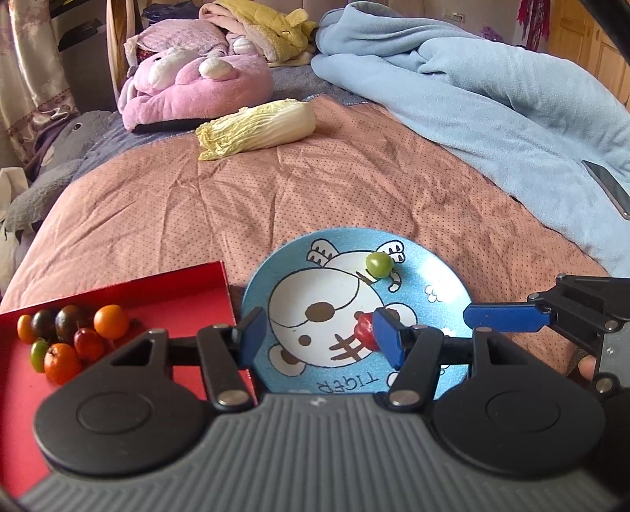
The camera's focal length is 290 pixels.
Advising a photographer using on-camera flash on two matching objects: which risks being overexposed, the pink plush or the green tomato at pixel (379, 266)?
The green tomato.
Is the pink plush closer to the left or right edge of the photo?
Left.
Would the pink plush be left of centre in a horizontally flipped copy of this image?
No.
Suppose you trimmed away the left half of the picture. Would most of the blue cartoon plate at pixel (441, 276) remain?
Yes.
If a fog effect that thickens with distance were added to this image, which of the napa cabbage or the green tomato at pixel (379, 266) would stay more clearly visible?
The green tomato.
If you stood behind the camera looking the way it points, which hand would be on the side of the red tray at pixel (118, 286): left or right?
Left.
